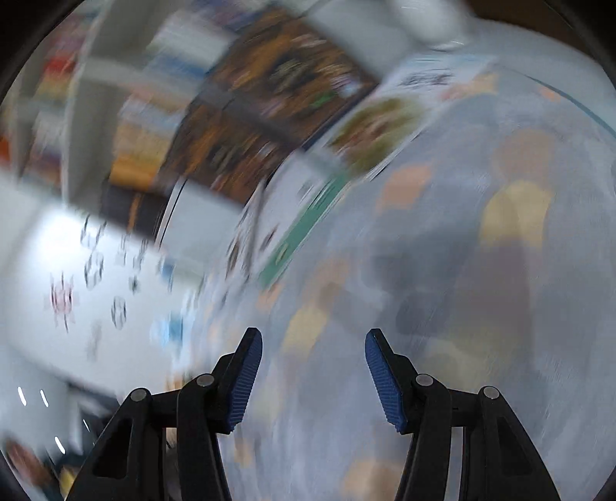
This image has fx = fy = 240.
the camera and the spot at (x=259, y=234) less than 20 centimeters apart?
No
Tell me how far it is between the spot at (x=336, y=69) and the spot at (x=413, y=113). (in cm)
Around 20.5 centimeters
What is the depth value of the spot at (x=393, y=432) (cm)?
Around 10.7 centimeters
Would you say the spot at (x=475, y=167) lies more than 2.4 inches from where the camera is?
Yes
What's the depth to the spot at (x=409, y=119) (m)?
Around 0.174 meters
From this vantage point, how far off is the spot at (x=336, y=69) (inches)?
Around 10.6 inches
